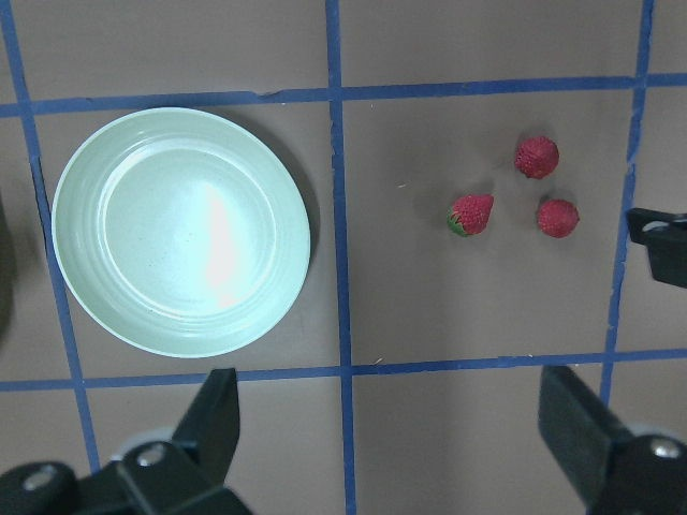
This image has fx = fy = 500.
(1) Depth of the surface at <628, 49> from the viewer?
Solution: It's about 387 millimeters away.
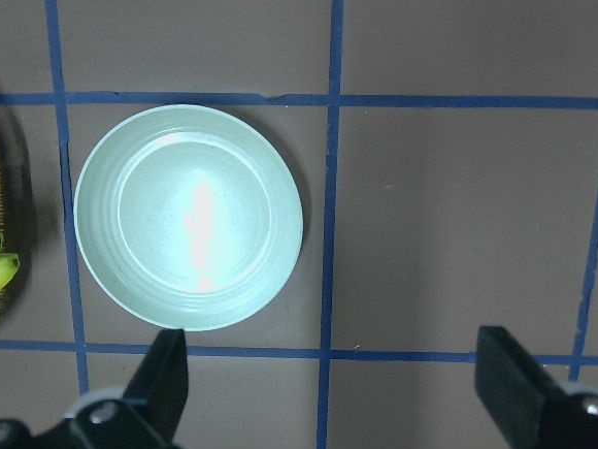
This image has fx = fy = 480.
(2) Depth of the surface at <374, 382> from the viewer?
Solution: It's about 479 millimeters away.
